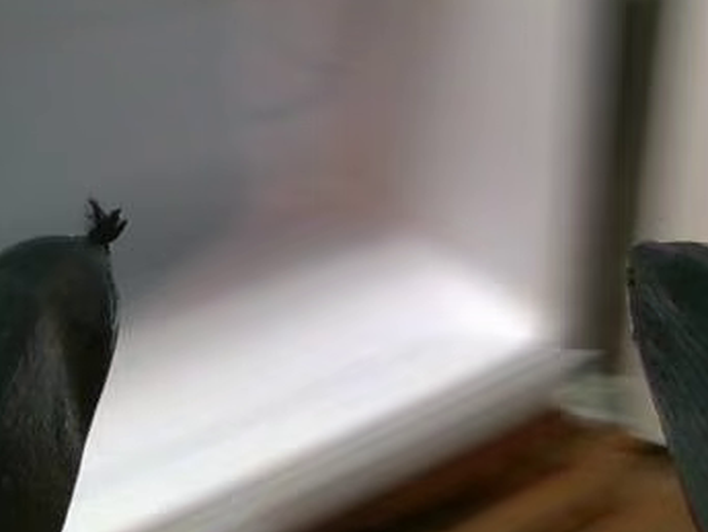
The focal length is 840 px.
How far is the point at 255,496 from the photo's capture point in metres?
0.337

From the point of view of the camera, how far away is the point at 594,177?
0.339 meters

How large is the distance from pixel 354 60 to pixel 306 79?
43 mm

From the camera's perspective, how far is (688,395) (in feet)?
0.287

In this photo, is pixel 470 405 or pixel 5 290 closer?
pixel 5 290

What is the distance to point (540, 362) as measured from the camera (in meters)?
0.392

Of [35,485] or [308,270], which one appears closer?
[35,485]

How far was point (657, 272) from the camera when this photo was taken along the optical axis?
9.6 centimetres

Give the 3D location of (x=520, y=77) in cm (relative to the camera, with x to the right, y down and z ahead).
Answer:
(6.7, -7.7, 33.9)

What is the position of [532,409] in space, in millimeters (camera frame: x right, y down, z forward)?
(82, 65, 399)

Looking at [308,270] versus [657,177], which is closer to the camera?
[657,177]

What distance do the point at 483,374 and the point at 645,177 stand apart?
0.122 m

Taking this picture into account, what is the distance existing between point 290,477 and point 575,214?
15.8cm

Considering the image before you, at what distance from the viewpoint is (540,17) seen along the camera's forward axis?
31.7 cm

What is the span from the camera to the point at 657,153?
0.300 m

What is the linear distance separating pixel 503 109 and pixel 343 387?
14.1cm

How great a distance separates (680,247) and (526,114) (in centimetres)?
25.8

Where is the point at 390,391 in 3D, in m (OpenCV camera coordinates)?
(0.016, 0.055, 0.380)

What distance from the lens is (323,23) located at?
0.454 meters

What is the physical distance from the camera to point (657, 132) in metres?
0.297

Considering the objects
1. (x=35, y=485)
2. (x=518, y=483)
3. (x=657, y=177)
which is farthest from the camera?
(x=518, y=483)

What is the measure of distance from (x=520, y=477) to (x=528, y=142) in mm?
152

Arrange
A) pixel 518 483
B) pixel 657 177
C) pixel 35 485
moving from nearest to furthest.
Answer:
pixel 35 485, pixel 657 177, pixel 518 483
